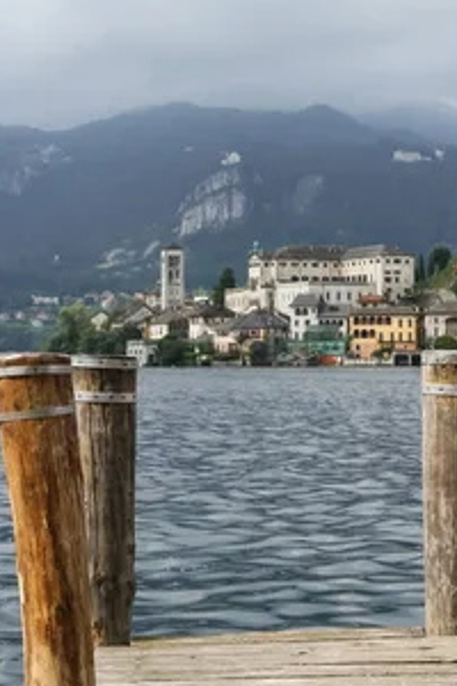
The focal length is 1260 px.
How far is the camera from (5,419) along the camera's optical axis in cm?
552

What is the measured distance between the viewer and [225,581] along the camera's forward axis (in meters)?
16.2

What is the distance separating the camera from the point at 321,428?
174 ft

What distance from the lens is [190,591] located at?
15.7 meters

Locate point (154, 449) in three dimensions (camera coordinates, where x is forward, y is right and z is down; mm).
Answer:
(41811, -2441, 3498)

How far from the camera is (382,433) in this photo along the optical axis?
49.0 metres

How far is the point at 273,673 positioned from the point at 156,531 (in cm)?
1422

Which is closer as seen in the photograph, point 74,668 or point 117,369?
point 74,668

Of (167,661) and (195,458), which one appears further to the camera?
(195,458)

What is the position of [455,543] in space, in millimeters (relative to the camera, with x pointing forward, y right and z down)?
(7848, 1408, 1236)

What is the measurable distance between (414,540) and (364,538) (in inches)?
32.3

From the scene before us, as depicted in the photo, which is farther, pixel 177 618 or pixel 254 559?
pixel 254 559

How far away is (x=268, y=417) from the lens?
210ft

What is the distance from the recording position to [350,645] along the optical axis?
7.89 metres

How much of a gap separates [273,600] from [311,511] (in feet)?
29.3

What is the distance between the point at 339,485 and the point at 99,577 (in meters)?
20.8

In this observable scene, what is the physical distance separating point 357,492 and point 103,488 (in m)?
19.2

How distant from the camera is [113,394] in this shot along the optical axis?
8.11m

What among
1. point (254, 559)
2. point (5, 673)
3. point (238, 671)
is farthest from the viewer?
point (254, 559)

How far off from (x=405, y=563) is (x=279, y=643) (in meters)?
9.50

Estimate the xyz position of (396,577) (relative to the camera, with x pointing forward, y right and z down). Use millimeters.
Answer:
(16181, 2139, 2976)

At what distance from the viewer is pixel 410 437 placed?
45918 mm

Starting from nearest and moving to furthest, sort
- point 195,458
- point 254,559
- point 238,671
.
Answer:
point 238,671 → point 254,559 → point 195,458
